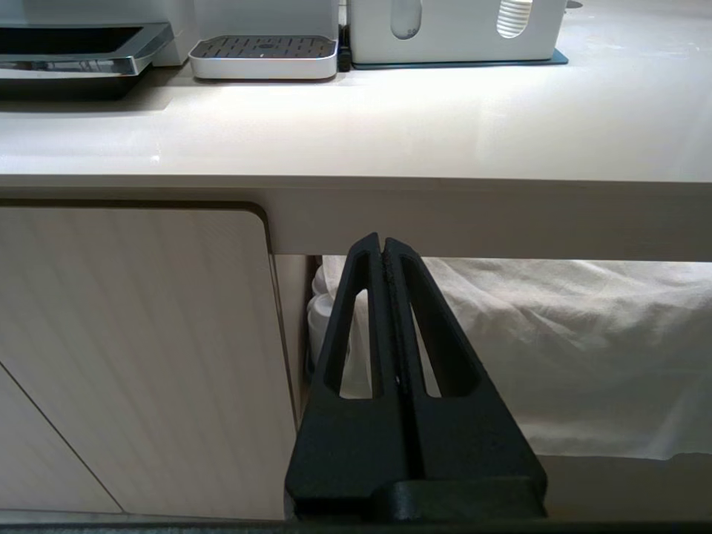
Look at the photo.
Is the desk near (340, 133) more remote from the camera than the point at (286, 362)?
no
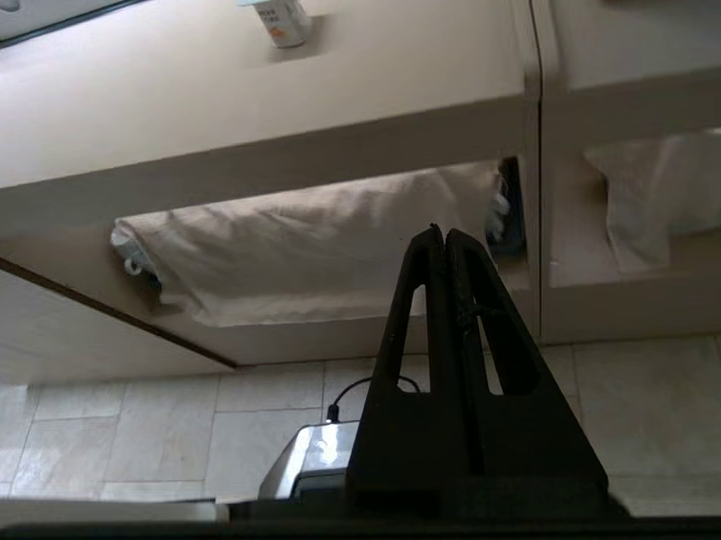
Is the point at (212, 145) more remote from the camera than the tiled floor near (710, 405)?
no
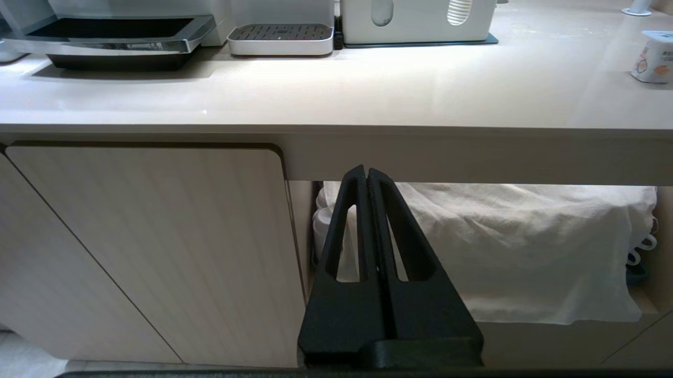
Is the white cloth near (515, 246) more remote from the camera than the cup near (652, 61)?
yes
